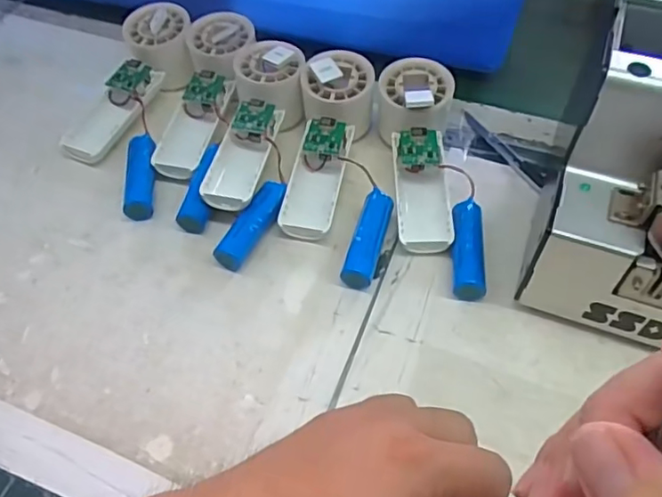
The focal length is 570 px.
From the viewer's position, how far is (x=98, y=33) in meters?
0.560

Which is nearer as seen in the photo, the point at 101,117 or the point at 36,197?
the point at 36,197

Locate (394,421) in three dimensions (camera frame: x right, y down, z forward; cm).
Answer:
(2.8, 7.5, 24.8)

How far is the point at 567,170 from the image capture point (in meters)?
0.342

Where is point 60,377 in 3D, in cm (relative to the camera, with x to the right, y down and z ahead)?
(-16.5, 7.9, 35.0)

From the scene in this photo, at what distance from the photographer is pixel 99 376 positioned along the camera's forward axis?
34.9cm

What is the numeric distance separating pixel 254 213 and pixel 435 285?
0.135 metres

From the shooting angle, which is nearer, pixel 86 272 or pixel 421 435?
pixel 421 435

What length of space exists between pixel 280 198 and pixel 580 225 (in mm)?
202

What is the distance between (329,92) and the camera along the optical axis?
440 millimetres

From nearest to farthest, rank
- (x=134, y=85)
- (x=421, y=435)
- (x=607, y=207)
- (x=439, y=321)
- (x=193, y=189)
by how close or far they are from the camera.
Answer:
(x=421, y=435)
(x=607, y=207)
(x=439, y=321)
(x=193, y=189)
(x=134, y=85)

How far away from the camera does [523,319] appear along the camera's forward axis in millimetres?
373

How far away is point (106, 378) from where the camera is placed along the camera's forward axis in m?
0.350

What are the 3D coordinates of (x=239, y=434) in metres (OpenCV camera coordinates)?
(-0.052, 0.106, 0.328)

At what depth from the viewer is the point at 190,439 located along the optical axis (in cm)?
32.7

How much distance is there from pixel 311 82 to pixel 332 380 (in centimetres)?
23.2

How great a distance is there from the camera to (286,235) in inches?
16.34

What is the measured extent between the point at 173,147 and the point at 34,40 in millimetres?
218

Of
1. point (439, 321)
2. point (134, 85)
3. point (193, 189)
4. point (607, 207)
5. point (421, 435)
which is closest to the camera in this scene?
point (421, 435)

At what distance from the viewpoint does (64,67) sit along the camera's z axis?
0.525 meters

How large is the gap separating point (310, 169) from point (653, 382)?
0.314 meters

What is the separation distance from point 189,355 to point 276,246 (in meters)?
0.100

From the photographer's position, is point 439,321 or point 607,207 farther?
point 439,321
